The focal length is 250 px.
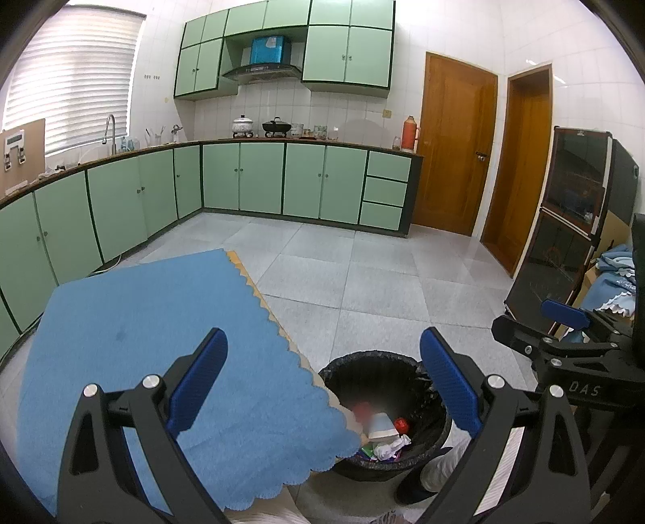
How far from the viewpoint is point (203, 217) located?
230.6 centimetres

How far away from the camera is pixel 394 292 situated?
1.44m

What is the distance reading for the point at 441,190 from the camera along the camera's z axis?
2484mm

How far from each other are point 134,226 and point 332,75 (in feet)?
6.81

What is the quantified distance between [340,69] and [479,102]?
1.60 meters

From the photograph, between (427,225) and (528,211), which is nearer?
(528,211)

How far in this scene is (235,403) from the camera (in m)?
0.26

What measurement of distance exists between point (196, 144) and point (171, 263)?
2139mm

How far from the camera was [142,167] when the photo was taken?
1.41 meters

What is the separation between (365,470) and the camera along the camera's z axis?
1.162 ft

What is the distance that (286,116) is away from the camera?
236.1 cm

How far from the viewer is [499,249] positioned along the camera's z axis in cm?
227.8

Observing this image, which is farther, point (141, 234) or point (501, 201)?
point (501, 201)

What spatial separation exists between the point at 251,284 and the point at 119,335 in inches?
11.73

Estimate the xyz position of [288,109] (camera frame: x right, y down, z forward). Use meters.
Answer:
(-0.401, -1.699, 2.318)

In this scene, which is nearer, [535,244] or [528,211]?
[535,244]

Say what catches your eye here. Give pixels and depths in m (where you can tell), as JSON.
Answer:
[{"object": "blue cloth", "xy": [161, 334], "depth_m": 0.330}, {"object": "dark glass cabinet", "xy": [573, 225]}]

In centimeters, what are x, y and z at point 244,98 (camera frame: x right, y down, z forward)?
(-94.0, -192.4, 230.4)
